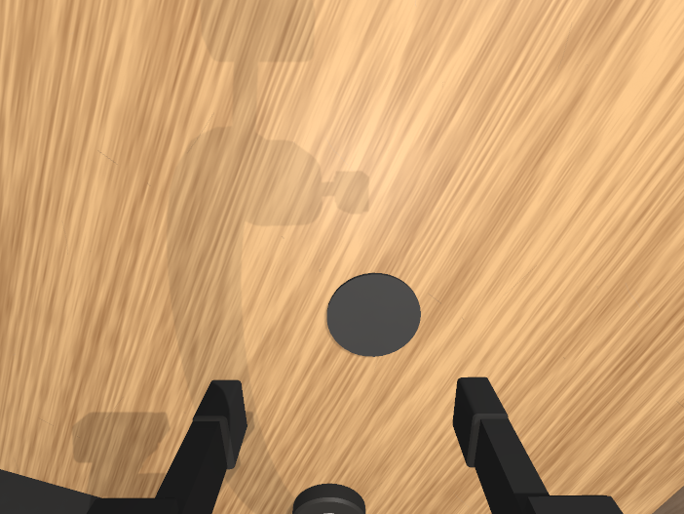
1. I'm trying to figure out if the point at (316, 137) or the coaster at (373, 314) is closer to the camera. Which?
the point at (316, 137)
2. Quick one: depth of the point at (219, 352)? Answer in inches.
approx. 14.6 in
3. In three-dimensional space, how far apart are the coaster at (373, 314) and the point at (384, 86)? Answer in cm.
approx. 19.9 cm
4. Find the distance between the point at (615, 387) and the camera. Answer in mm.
approx. 394 mm
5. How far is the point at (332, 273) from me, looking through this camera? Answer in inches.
approx. 13.4 in
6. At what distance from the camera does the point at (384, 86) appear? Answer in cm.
approx. 28.4 cm
